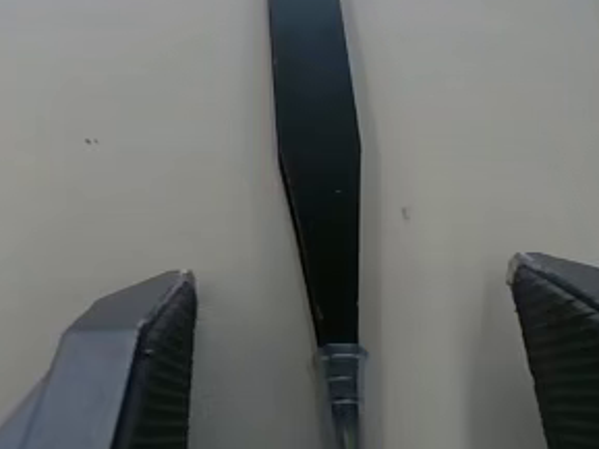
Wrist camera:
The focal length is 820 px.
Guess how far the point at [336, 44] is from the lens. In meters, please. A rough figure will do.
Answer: Looks like 0.12 m.
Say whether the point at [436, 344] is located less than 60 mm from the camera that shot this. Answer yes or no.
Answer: no
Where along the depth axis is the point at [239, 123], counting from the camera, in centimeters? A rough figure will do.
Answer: Depth: 12 cm.
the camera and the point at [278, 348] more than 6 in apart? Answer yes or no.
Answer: no
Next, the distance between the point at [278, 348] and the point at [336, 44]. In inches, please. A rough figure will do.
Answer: The distance is about 2 in.
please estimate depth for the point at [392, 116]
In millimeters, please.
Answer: About 119 mm from the camera.
